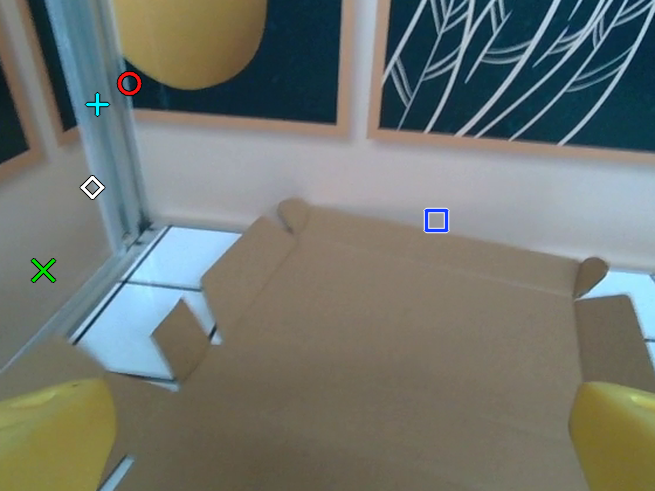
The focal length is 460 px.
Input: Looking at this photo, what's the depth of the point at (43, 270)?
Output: Its depth is about 41 centimetres.
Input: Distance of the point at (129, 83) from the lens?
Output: I'd estimate 47 centimetres.
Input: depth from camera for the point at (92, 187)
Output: 48 centimetres from the camera.
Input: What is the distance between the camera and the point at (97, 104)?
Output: Depth: 45 centimetres.
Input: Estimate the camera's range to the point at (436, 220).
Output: About 50 centimetres from the camera.
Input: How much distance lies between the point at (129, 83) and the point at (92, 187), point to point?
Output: approx 11 centimetres
